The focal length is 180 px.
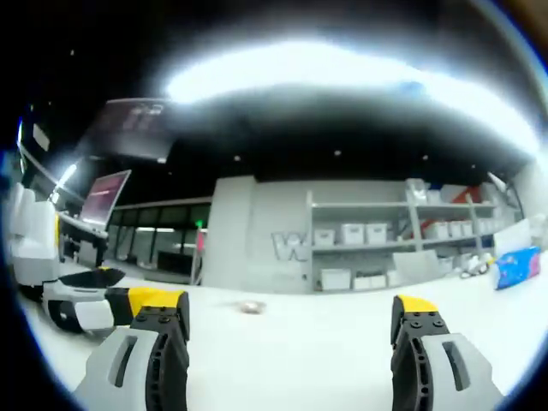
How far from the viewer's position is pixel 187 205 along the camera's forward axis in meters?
3.687

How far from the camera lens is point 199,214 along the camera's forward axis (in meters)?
3.537

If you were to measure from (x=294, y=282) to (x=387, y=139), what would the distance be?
2538 mm

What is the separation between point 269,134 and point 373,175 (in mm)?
1939

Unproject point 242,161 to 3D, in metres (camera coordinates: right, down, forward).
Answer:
(-0.706, -0.853, 2.791)

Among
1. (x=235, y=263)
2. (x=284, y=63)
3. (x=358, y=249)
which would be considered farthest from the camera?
(x=235, y=263)

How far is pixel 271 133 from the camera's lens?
2260 millimetres

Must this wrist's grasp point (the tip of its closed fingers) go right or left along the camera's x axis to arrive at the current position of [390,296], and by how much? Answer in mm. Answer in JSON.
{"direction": "right", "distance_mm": 370}

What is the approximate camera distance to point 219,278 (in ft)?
8.336

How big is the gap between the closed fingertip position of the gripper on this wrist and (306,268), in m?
2.703

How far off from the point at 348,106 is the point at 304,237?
6.658ft

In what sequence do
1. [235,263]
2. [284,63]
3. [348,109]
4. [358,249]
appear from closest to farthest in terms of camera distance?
[284,63]
[348,109]
[358,249]
[235,263]

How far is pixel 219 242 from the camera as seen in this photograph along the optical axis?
2755 millimetres

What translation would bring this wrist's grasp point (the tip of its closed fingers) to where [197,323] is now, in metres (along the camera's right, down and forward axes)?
(-0.157, 0.123, 0.105)

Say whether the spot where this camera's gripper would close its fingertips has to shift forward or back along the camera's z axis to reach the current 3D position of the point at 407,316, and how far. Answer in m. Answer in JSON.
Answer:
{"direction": "back", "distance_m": 0.066}

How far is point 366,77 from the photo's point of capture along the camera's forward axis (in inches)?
54.66

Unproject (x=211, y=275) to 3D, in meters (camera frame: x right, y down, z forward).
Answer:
(-1.184, 0.959, 2.569)

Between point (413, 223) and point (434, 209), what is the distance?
24.91 inches

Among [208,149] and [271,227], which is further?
[271,227]

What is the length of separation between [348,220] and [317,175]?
0.927 meters

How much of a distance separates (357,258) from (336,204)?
38.73 inches

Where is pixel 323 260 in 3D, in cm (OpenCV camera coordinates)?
(56.4, 71.4, 269.3)

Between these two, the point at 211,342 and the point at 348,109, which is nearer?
the point at 211,342

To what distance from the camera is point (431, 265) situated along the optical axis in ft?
3.308

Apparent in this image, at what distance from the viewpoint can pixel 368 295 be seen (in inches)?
25.88

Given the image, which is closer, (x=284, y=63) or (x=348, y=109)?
(x=284, y=63)

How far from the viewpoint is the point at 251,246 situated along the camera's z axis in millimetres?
2926
